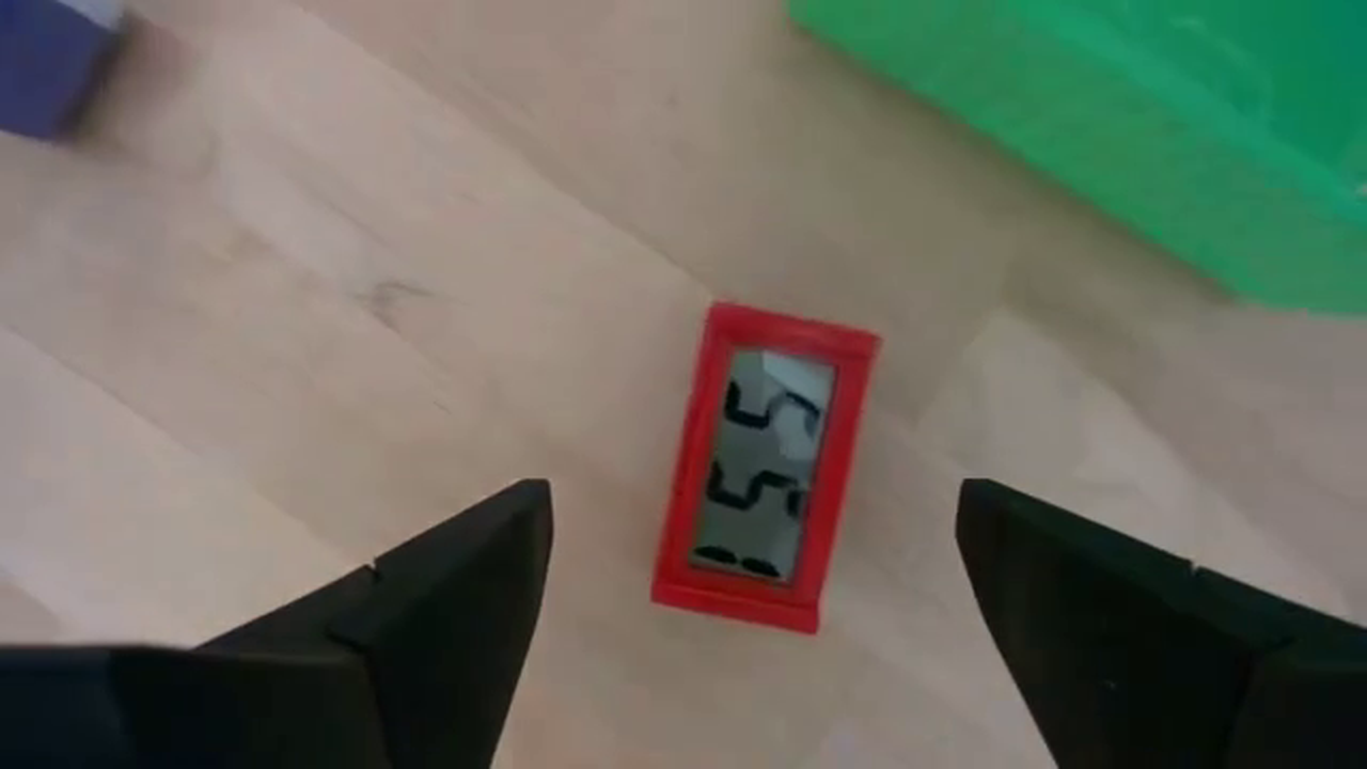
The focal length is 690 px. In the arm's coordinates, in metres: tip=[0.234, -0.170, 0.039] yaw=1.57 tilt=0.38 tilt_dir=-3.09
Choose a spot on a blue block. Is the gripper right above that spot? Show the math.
Blue block: pixel (58, 33)
Where the gripper would land: (742, 480)
Error right in the image ~ -0.133 m
Error up in the image ~ 0.087 m
Image right, in the arm's axes = (cos(yaw), sin(yaw)) = (cos(1.57), sin(1.57)) = (0.001, 1.000)
Image up, in the arm's axes = (-sin(yaw), cos(yaw)) = (-1.000, 0.001)
Move = error right * image right + error up * image up = -0.133 * (0.001, 1.000) + 0.087 * (-1.000, 0.001) = (-0.087, -0.133) m
Target = tip + move = (0.234, -0.170) + (-0.087, -0.133) = (0.147, -0.303) m
Length of the move = sqrt((-0.087)**2 + (-0.133)**2) = 0.159 m
Lined up (within 0.02 m)? 0.159 >= 0.02, so no
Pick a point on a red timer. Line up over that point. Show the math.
Red timer: pixel (780, 377)
Where the gripper would land: (742, 480)
Error right in the image ~ 0.008 m
Error up in the image ~ 0.021 m
Image right, in the arm's axes = (cos(yaw), sin(yaw)) = (cos(1.57), sin(1.57)) = (0.001, 1.000)
Image up, in the arm's axes = (-sin(yaw), cos(yaw)) = (-1.000, 0.001)
Move = error right * image right + error up * image up = 0.008 * (0.001, 1.000) + 0.021 * (-1.000, 0.001) = (-0.021, 0.008) m
Target = tip + move = (0.234, -0.170) + (-0.021, 0.008) = (0.213, -0.162) m
Length of the move = sqrt((-0.021)**2 + 0.008**2) = 0.022 m
Lined up before moving (within 0.02 m)? 0.022 >= 0.02, so no
